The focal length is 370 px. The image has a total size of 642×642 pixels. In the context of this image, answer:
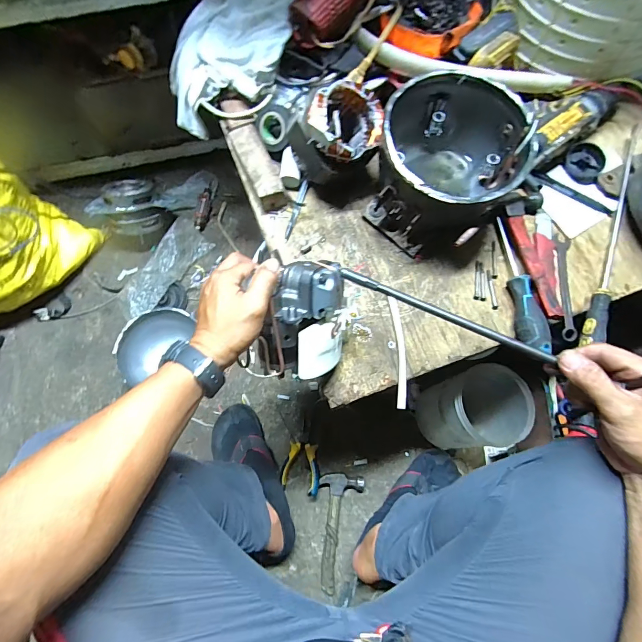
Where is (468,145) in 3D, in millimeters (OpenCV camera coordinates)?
(212, -251, 534)

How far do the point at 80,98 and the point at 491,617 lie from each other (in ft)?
3.322

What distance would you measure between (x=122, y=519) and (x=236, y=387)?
1.643ft

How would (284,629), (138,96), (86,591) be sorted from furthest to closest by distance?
(138,96), (284,629), (86,591)

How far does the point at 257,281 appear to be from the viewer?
1.225 ft

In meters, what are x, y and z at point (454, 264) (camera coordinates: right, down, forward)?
(0.189, -0.080, 0.528)

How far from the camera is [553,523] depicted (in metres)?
0.370

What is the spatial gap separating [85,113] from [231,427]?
27.25 inches

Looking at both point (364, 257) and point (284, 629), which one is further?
point (364, 257)

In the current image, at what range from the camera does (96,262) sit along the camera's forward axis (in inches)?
33.98

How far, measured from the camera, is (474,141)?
52.5cm

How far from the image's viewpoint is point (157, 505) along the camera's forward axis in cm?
36.7

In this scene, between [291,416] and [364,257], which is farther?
[291,416]

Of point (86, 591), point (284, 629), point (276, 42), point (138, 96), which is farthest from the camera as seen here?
point (138, 96)

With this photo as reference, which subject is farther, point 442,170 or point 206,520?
point 442,170

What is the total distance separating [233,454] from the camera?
2.370ft

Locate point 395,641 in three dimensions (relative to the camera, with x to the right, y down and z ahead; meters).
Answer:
(0.078, 0.333, 0.386)

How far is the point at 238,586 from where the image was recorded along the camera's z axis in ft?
1.300

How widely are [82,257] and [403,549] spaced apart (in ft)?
2.876

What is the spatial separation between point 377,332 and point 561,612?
33.5cm

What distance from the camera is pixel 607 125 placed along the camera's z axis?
1.977 ft

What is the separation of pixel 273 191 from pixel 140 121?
49.5 centimetres

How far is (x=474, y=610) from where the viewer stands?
381mm
